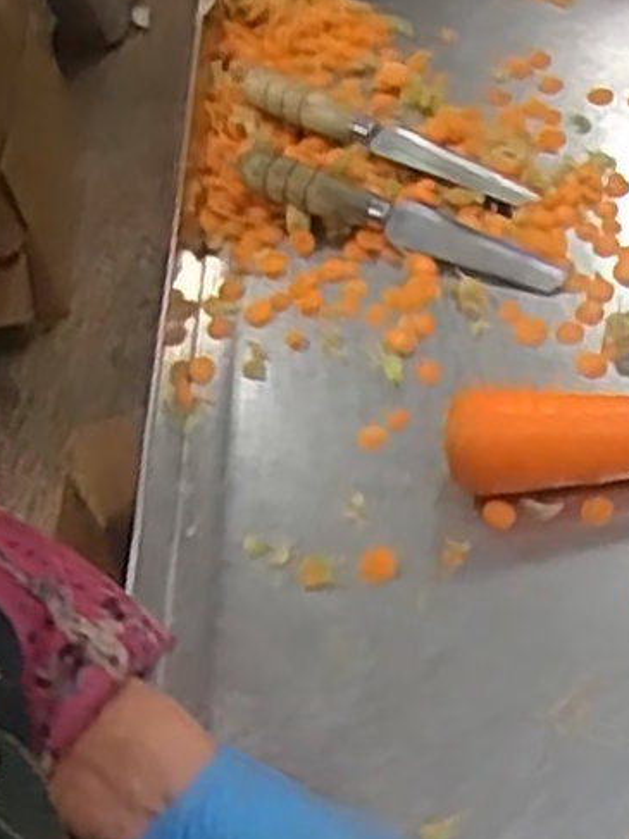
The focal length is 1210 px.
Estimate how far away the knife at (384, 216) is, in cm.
69.1
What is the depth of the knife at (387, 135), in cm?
73.4
